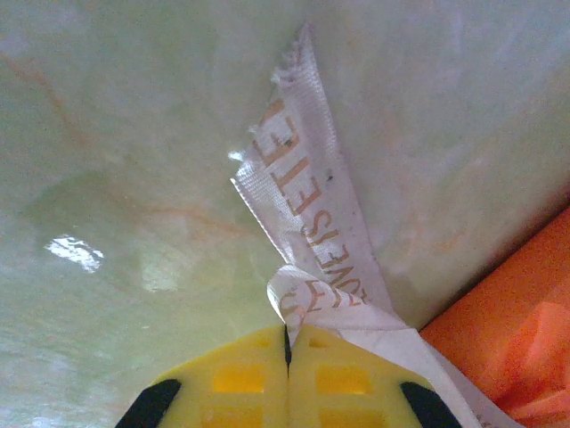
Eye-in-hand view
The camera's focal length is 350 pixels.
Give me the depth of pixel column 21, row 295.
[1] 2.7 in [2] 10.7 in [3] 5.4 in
[1] 2.7 in
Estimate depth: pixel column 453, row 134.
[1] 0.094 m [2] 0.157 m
[1] 0.094 m
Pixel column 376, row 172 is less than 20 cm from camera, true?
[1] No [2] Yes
[2] Yes
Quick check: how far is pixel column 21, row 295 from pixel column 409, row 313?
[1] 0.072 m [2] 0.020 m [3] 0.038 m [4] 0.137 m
[4] 0.137 m
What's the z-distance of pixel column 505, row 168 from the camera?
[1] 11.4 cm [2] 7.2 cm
[1] 11.4 cm
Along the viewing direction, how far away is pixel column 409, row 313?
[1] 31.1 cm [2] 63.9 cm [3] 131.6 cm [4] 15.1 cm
[4] 15.1 cm
